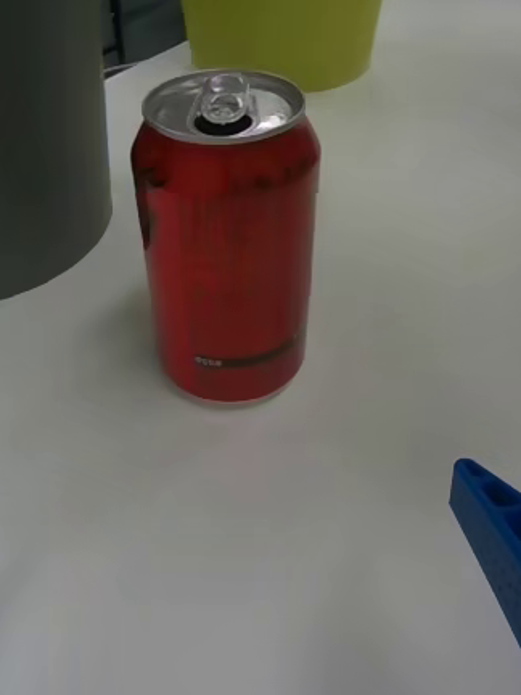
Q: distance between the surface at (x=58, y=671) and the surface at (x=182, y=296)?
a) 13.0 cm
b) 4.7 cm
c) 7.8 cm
a
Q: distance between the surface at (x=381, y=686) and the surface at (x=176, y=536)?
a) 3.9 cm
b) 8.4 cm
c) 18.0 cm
b
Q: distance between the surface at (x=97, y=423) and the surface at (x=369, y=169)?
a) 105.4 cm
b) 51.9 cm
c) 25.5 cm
c
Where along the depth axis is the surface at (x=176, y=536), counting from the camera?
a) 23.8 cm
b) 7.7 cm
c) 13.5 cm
a
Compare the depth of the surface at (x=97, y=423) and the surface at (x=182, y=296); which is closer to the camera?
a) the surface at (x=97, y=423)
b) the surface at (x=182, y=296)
b
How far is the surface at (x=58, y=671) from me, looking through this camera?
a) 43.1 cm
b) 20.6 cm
b
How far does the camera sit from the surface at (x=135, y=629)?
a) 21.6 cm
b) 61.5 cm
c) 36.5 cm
a
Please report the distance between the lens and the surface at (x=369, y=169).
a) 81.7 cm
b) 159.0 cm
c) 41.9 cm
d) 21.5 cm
c
